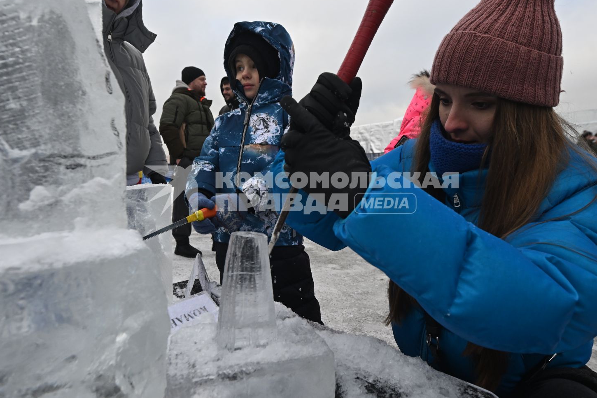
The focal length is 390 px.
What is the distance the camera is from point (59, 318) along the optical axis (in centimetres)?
49

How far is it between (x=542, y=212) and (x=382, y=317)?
178 centimetres

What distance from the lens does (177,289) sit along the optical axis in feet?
4.68

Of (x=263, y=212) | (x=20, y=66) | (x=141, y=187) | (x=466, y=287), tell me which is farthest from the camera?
(x=263, y=212)

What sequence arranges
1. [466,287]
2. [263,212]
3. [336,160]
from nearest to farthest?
[466,287], [336,160], [263,212]

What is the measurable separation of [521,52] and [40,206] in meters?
1.09

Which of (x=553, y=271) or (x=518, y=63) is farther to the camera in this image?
(x=518, y=63)

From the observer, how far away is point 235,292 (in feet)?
2.37

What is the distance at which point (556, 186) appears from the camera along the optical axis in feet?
3.07

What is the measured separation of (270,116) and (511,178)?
51.9 inches

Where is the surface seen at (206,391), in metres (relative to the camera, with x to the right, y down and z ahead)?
(-0.14, 0.29, 0.60)

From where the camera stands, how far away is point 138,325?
548 mm

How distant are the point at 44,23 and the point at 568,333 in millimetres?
1010

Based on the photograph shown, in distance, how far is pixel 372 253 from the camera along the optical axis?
76cm

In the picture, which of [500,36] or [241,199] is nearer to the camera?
[500,36]

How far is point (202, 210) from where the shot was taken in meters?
1.07

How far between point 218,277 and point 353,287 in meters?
1.07

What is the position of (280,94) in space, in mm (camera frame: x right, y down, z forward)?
(-97, -564, 2096)

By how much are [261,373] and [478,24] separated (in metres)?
1.01

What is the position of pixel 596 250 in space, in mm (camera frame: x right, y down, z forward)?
(603, 103, 784)

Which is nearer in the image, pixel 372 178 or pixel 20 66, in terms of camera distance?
pixel 20 66

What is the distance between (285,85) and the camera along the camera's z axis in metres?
2.09

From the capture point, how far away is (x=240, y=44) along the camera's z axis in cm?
212
